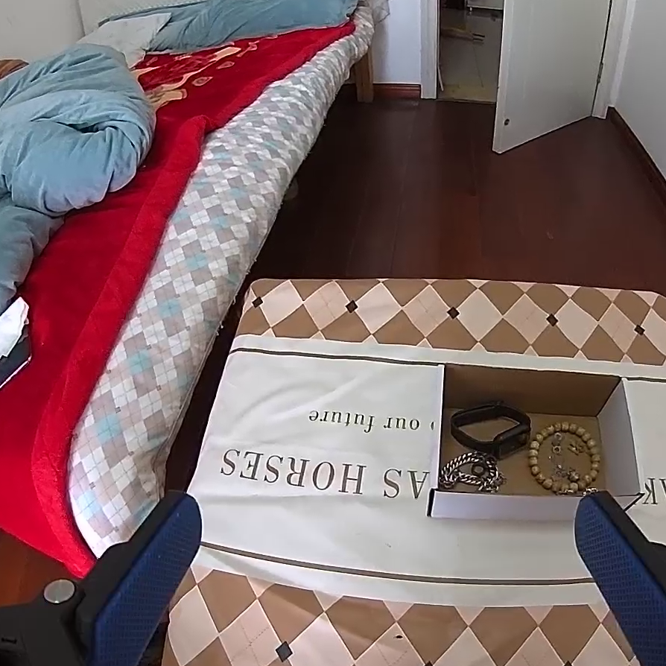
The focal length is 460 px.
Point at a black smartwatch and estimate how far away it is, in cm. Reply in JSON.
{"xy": [512, 438], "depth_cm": 40.4}
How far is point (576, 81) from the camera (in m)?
1.641
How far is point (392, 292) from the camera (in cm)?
56.1
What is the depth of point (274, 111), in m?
0.885
